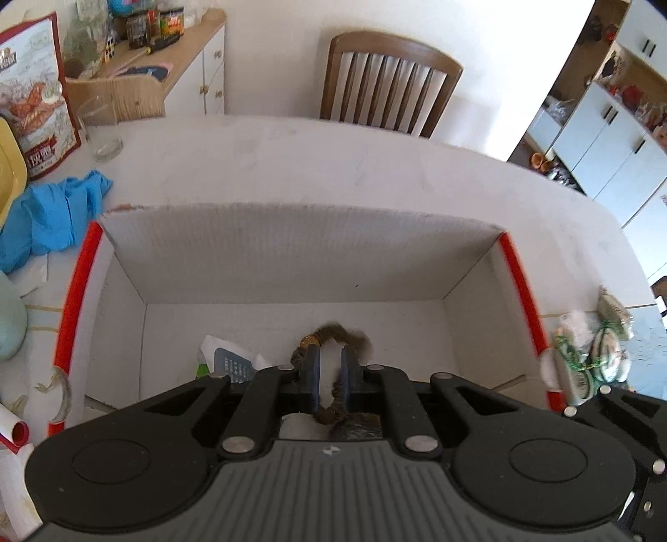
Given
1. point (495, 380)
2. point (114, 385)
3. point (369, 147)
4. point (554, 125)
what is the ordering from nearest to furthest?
point (114, 385) < point (495, 380) < point (369, 147) < point (554, 125)

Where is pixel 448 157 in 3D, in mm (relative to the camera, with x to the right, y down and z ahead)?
(180, -183, 427)

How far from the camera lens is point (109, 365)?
0.151 m

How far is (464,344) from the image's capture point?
0.246 meters

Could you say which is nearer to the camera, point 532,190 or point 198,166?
point 198,166

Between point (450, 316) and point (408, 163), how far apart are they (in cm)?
22.8

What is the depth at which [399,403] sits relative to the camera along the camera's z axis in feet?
0.261

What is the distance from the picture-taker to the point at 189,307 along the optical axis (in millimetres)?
239

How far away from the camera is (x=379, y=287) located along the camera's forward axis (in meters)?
0.252

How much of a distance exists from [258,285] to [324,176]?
0.581 feet

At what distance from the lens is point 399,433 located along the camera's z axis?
0.210ft

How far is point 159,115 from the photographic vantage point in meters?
0.384

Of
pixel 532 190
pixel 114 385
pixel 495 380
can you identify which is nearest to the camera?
pixel 114 385

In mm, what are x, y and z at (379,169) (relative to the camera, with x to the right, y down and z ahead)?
(62, -136, 375)

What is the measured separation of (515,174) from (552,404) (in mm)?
445

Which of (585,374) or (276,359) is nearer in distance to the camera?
(276,359)

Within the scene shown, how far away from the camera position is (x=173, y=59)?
45.0cm

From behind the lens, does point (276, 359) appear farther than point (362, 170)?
No

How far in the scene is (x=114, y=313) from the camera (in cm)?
16.8

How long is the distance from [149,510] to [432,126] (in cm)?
119.8

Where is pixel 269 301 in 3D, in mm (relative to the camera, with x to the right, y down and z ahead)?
(-50, 19, 252)

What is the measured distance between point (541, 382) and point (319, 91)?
3.551 ft

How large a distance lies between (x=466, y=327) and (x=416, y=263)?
7.5 cm
